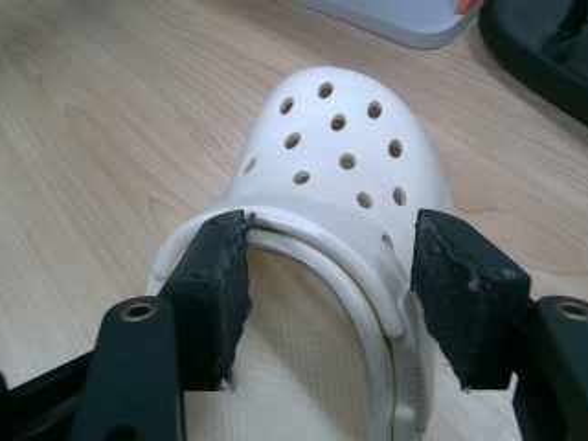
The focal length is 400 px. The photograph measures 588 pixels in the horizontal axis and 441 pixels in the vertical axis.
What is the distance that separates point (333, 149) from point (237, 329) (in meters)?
0.093

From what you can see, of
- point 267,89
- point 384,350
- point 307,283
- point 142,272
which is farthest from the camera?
point 267,89

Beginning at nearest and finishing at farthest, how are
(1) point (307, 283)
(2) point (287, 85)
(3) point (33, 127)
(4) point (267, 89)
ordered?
1. (1) point (307, 283)
2. (2) point (287, 85)
3. (4) point (267, 89)
4. (3) point (33, 127)

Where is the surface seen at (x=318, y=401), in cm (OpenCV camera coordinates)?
(0.8, 5.5, 12.2)

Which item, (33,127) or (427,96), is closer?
(427,96)

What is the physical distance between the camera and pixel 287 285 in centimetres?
13.2

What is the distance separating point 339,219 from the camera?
0.106 meters

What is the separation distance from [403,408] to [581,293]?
134 mm

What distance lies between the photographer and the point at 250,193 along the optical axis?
132 mm

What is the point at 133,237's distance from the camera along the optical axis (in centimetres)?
23.6

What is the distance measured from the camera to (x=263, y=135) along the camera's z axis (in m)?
0.171

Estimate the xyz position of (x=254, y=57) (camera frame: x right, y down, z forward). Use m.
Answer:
(-0.029, -0.122, 0.299)

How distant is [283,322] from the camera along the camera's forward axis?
0.132 m

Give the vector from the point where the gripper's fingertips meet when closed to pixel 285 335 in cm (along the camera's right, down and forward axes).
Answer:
(-1.3, 3.1, 1.9)

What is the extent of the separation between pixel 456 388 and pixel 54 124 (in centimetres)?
31.7

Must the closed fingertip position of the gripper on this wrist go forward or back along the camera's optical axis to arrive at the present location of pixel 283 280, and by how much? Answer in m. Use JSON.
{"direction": "forward", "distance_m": 0.020}

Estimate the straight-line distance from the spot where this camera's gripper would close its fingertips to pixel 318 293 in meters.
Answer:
0.021

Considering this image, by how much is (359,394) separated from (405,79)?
21.2 cm

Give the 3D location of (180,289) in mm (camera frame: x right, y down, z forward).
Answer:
(-20, 12, 69)

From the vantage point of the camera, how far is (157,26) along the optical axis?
342 mm

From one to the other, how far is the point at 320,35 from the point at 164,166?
15.2 centimetres

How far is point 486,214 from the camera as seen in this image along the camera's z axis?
20.6 cm

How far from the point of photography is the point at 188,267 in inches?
2.91

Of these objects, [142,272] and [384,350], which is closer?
[384,350]

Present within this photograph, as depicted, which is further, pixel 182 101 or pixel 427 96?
pixel 182 101

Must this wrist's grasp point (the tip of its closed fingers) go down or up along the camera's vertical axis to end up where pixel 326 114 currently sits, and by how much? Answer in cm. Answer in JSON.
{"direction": "up", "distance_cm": 5.1}

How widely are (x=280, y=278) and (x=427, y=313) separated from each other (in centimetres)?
5.4
